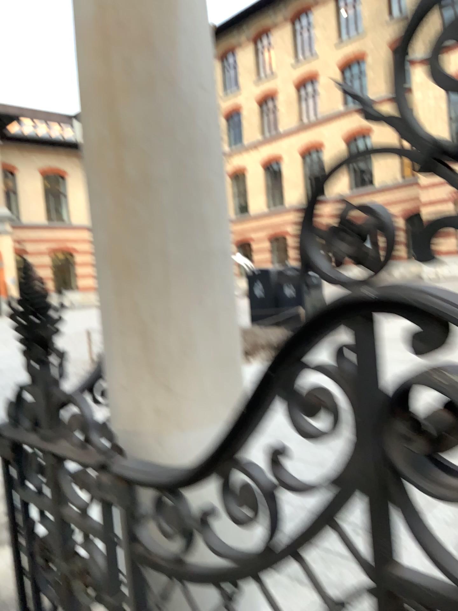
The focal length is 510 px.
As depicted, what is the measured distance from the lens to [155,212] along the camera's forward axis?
1.26m

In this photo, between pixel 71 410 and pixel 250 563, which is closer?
pixel 250 563

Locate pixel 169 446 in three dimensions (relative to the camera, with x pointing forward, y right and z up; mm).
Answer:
(1295, -148, -373)

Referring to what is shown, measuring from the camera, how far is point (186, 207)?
1.28 meters

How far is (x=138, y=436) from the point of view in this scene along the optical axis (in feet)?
4.32

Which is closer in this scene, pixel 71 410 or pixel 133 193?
pixel 71 410

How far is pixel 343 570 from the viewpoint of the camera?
2.41m

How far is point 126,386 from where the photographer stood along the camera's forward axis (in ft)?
4.33

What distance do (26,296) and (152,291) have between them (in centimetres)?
29

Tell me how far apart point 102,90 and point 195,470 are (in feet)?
3.09

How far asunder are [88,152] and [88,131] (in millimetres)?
53

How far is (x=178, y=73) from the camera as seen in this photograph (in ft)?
4.17

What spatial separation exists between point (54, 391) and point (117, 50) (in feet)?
2.75

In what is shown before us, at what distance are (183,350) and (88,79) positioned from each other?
717 mm

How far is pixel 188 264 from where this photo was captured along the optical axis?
1.28 metres

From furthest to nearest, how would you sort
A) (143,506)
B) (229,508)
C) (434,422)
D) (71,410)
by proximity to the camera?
(71,410)
(143,506)
(229,508)
(434,422)

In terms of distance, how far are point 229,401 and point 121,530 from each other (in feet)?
1.42

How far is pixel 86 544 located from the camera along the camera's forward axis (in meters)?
1.14

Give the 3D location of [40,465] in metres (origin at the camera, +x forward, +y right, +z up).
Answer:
(1.28, -0.47, -0.42)

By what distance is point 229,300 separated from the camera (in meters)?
1.33

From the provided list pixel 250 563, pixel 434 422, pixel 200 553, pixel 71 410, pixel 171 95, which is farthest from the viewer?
pixel 171 95

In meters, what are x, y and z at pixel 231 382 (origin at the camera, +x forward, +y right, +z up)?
(1.34, 0.01, -0.22)

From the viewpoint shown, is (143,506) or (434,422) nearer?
(434,422)
